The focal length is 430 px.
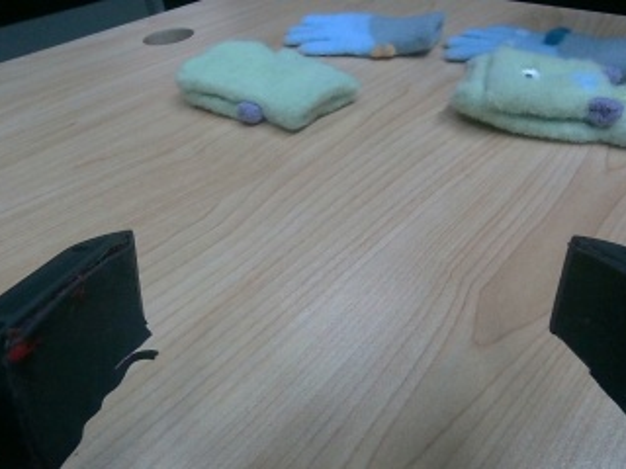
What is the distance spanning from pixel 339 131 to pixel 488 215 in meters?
0.10

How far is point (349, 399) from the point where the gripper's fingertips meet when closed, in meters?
0.05

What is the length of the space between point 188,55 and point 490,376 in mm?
351

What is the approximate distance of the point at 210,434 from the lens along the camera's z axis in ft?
0.41

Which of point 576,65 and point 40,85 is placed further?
point 40,85

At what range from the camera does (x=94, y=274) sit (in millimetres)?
73

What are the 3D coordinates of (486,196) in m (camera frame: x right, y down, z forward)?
(0.080, -0.018, 0.198)

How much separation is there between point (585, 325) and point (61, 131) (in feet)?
1.00

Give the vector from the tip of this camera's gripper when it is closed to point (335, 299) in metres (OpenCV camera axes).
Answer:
(0.000, 0.017, 0.045)

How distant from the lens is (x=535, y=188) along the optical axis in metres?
0.20

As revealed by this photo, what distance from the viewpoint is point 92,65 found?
0.37 metres

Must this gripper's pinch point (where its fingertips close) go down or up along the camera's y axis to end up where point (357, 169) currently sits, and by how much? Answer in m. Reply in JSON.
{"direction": "up", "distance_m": 0.042}

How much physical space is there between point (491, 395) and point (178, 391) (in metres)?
0.10

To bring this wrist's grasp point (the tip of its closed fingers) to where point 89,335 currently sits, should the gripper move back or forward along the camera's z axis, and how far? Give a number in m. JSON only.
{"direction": "back", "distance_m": 0.043}

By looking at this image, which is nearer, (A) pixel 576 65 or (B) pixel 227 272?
(B) pixel 227 272

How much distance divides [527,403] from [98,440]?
0.13m

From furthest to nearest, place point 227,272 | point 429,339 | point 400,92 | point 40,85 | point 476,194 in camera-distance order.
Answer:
point 40,85 > point 400,92 > point 476,194 > point 227,272 > point 429,339

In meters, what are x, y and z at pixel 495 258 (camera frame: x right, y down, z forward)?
(0.072, 0.010, 0.168)

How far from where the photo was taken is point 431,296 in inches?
6.18

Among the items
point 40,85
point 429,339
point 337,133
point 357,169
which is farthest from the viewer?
point 40,85

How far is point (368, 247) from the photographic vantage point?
178 millimetres

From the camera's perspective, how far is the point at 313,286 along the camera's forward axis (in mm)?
164

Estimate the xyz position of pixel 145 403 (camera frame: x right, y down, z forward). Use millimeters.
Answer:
(-53, 54, 133)

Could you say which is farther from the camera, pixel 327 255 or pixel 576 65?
pixel 576 65

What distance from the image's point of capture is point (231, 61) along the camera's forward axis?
28.3 centimetres

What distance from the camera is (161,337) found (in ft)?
0.50

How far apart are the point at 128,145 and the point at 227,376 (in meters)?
0.18
